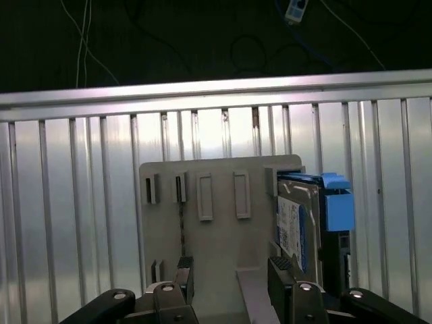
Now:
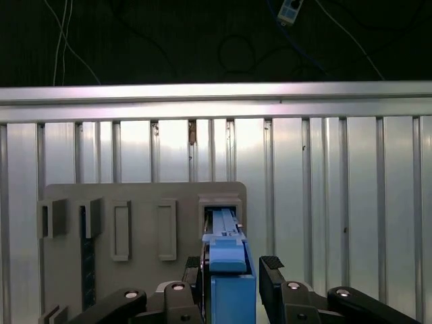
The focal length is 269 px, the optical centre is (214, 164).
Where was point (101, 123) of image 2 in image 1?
[182, 112]
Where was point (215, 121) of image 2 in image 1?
[273, 107]
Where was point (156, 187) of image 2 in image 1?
[231, 162]
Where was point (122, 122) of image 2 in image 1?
[199, 111]
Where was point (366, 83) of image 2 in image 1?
[391, 72]
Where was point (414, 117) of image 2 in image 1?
[430, 98]
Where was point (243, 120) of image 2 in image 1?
[295, 106]
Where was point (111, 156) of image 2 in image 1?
[191, 139]
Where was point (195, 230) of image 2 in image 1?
[263, 193]
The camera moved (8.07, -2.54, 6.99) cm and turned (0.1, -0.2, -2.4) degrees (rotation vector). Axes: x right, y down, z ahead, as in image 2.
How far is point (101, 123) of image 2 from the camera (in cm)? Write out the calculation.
In image 1: (182, 112)
Lens distortion: small
Without the rotation = (182, 112) rotated by (-0.1, 0.2, 2.4) degrees = (185, 111)
Disparity in x = 185 − 101 = 84 px
Pixels from centre = 185 − 214 = -29 px
Depth = (focal length × move right − pixels from centre × move ahead) / disparity = (269 × 8.07 − (-29) × 6.99) / 84 = (2170.83 − (-202.71)) / 84 = 2373.54 / 84 = 28.3 cm
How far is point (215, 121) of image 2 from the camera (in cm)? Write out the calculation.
In image 1: (273, 107)
Lens distortion: small
Without the rotation = (273, 107) rotated by (-0.1, 0.2, 2.4) degrees = (276, 110)
Disparity in x = 276 − 215 = 61 px
Pixels from centre = 276 − 214 = 62 px
Depth = (focal length × move right − pixels from centre × move ahead) / disparity = (269 × 8.07 − 62 × 6.99) / 61 = (2170.83 − 433.38) / 61 = 1737.45 / 61 = 28.5 cm
